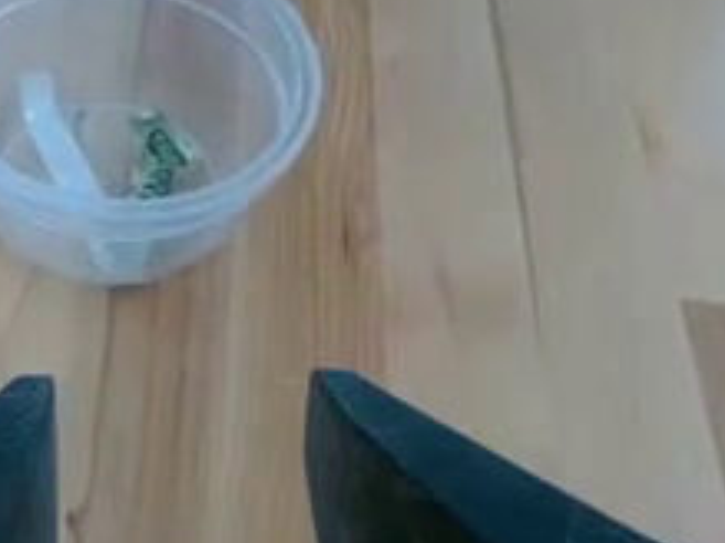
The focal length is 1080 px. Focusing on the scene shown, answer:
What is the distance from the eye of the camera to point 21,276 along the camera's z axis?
0.952 ft

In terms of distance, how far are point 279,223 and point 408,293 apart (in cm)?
4.2

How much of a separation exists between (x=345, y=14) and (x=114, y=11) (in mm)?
96

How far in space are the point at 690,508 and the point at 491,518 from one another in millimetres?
240

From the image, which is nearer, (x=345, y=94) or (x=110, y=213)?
(x=110, y=213)

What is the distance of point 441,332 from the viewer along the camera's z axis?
315mm

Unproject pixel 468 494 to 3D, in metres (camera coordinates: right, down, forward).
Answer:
(0.007, 0.016, 0.081)

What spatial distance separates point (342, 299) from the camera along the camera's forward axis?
313 millimetres

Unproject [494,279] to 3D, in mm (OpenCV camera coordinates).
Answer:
(36, 2, 331)

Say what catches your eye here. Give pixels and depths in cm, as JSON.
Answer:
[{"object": "cup", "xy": [117, 100], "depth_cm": 33.7}]

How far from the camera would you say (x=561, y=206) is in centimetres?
35.4

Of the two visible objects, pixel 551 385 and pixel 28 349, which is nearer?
pixel 28 349

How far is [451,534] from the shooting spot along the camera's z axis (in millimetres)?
77

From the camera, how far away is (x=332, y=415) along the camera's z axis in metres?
0.100

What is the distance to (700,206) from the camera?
14.50 inches

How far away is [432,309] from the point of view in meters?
0.319

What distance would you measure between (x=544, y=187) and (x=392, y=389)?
0.310ft
